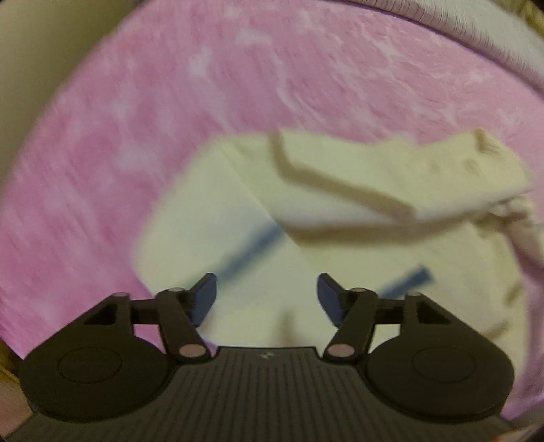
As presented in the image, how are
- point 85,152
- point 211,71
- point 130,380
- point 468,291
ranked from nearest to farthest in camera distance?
point 130,380 < point 468,291 < point 85,152 < point 211,71

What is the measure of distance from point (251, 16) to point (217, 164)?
0.39 metres

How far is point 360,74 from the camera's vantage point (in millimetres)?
352

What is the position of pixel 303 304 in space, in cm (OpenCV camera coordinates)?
(3.7, 8.3, 24.0)

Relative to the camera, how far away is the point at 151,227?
266 millimetres

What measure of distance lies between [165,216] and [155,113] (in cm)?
16.3

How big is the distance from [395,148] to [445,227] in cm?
12.4

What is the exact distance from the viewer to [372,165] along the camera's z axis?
292 millimetres

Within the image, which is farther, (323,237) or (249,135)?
(249,135)

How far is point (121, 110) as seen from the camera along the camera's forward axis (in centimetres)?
32.0

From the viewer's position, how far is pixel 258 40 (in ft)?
1.25

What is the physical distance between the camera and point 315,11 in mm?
424

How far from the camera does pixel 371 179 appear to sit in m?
0.28

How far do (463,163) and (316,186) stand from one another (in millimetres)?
251

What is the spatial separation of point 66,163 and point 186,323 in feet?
1.21

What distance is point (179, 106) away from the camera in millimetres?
322

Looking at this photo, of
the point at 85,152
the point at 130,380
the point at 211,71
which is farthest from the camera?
the point at 211,71

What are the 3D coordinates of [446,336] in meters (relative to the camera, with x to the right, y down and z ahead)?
(0.055, 0.035, 0.057)

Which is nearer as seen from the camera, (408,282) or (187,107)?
(408,282)

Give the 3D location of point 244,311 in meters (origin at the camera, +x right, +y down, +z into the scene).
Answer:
(-0.021, 0.089, 0.238)

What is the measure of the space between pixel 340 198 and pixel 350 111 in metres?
0.14

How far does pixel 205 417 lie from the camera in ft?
0.13

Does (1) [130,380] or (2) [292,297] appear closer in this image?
(1) [130,380]
